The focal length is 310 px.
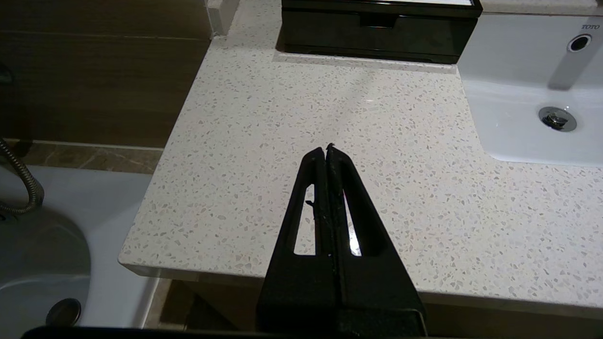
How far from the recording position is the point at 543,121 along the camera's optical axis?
21.01 inches

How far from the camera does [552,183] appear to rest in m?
0.285

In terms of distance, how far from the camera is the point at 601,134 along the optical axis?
512mm

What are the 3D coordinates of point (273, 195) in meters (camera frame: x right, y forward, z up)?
(-0.026, 0.281, -0.024)

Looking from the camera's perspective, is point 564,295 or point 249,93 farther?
point 249,93

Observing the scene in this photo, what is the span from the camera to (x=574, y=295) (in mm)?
230

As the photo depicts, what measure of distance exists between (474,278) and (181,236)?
9.27 inches

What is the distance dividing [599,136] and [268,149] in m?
0.555

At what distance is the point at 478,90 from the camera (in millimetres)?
564

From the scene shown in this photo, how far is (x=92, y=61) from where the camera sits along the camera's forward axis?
46.7cm

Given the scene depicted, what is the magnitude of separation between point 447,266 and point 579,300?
0.094 meters

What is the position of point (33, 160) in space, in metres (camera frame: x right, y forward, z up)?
(-0.538, 0.622, 0.018)

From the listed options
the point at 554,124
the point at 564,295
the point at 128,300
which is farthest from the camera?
the point at 554,124

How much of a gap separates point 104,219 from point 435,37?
1.838 ft

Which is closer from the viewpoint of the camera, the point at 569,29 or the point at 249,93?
the point at 249,93

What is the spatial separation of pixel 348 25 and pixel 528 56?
0.365 m

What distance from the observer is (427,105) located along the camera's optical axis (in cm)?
34.6

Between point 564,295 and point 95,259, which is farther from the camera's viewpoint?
point 95,259

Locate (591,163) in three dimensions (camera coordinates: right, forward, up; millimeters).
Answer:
(443, 478, 9)

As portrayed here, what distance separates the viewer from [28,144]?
0.646 m

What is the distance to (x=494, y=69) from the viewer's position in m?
0.545

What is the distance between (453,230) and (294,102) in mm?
203

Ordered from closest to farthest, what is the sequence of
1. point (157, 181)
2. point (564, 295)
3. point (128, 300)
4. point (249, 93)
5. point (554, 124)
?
point (564, 295) → point (157, 181) → point (249, 93) → point (128, 300) → point (554, 124)
